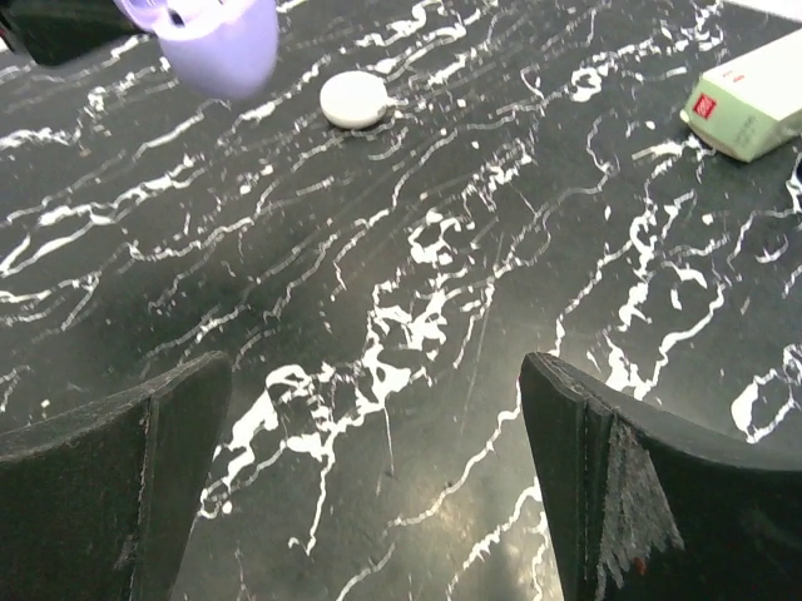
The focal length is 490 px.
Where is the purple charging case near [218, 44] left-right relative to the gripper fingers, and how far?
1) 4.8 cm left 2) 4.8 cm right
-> 1)
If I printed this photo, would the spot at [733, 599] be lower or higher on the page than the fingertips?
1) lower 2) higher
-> 1)
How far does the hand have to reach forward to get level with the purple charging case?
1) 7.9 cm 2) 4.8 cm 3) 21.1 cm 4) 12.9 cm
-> 1)
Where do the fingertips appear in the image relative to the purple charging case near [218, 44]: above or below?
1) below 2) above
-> 1)
